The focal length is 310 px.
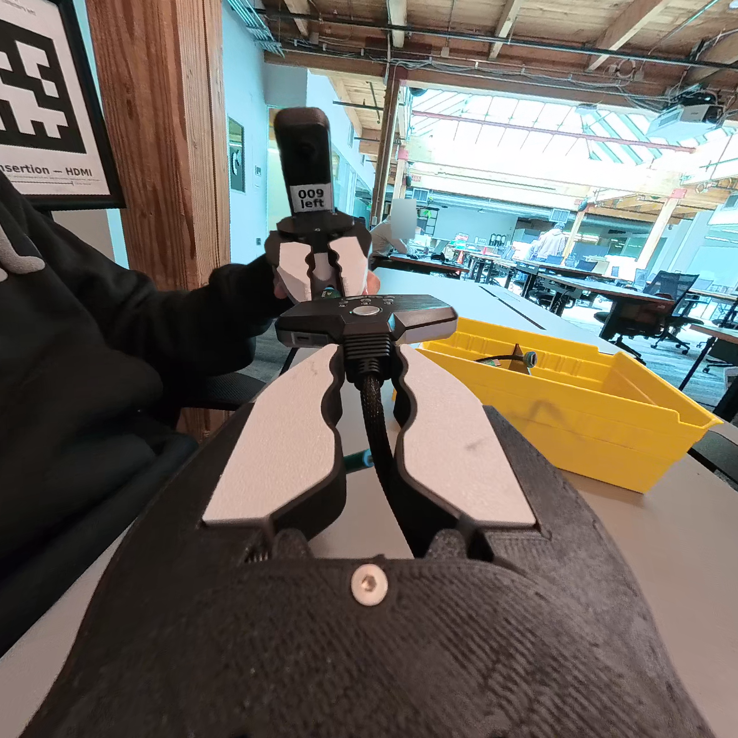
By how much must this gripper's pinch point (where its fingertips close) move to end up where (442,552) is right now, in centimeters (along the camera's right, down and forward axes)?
(1.3, 4.2, -8.7)

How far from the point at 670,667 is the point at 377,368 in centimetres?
10.5

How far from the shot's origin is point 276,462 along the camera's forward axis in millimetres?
75

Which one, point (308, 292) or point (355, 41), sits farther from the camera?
point (355, 41)

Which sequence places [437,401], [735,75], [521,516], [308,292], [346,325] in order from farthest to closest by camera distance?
[735,75] > [308,292] > [346,325] > [437,401] > [521,516]

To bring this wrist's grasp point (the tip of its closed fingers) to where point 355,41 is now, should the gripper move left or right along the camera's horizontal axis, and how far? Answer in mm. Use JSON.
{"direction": "left", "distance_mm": 184}

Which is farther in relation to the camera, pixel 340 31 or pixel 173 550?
pixel 340 31

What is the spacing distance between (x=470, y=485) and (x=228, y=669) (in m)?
0.052

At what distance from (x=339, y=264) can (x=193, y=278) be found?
2.149 ft

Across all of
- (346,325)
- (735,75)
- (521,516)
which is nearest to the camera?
(521,516)

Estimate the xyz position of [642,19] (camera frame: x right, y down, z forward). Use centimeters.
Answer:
(268.2, -342.7, 303.2)

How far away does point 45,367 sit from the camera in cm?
22.3

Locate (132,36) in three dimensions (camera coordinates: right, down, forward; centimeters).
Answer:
(-43.5, -61.0, 56.8)

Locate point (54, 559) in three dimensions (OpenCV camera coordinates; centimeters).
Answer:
(-17.7, 10.7, 17.4)

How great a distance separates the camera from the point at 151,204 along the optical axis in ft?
2.238

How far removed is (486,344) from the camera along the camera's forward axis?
0.505m

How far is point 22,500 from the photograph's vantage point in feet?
0.541

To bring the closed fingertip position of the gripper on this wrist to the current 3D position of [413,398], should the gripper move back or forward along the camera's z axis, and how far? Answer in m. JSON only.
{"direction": "back", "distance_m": 0.048}

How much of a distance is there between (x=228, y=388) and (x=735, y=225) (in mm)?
7632

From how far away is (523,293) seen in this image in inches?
195.04

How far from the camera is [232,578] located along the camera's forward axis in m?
0.051

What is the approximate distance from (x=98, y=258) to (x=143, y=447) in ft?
0.762

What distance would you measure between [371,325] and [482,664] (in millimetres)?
125

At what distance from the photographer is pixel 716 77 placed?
3.808 metres

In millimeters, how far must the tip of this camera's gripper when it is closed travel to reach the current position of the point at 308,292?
101

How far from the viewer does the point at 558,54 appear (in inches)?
156.29
